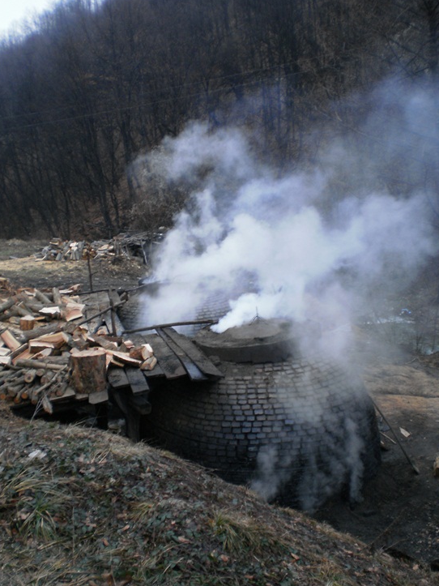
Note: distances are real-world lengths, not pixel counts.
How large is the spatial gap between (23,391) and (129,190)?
2211 cm

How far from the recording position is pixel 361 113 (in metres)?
15.0

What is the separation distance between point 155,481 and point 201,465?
5.25 feet

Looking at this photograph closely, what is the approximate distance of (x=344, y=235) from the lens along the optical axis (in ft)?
40.4

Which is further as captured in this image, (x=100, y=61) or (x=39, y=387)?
(x=100, y=61)

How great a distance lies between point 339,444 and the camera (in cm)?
633

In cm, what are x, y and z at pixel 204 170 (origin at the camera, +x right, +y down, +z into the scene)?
(-74, -607, 2278)

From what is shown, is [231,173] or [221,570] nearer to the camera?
[221,570]

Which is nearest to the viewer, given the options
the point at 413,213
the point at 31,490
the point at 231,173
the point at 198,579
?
the point at 198,579

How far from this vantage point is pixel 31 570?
3378 mm

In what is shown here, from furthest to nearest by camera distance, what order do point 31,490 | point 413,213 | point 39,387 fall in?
point 413,213
point 39,387
point 31,490

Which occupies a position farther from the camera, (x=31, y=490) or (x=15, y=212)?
(x=15, y=212)

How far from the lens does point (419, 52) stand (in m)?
11.0

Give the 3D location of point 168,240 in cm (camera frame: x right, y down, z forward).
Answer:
(-171, -179, 1561)

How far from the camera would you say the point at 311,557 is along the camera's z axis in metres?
3.96

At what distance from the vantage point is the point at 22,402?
644 centimetres

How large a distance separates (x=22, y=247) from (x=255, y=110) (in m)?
14.0

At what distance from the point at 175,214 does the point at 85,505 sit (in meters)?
19.5

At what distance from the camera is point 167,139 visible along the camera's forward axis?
2619 cm

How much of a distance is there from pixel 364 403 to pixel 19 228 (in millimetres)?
29288

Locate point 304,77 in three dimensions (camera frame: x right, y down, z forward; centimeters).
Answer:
(415, -1055, 2239)

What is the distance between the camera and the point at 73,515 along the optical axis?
12.8ft

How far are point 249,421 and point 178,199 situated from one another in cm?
1847
